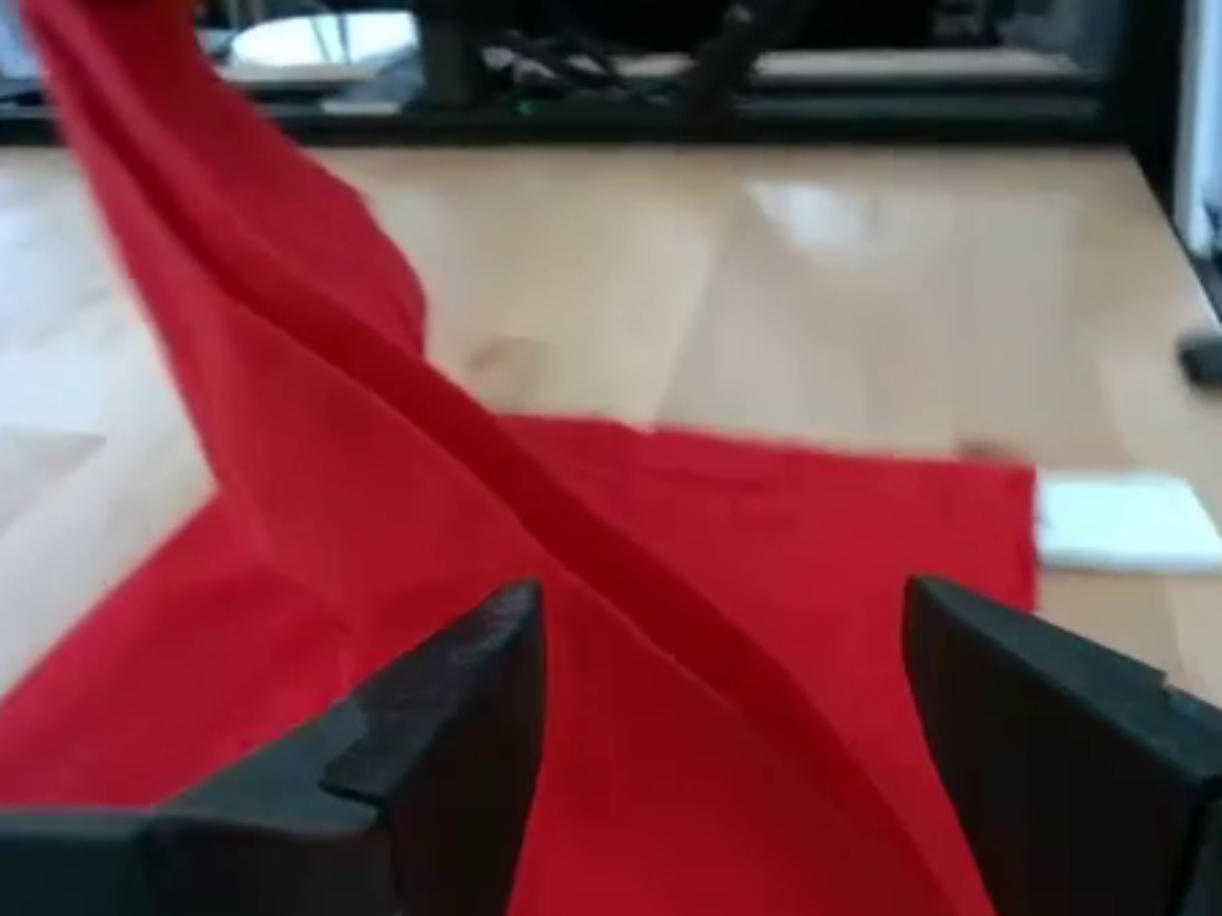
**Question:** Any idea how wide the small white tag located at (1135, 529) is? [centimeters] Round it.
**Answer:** around 5 cm

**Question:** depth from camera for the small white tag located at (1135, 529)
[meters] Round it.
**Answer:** around 0.24 m

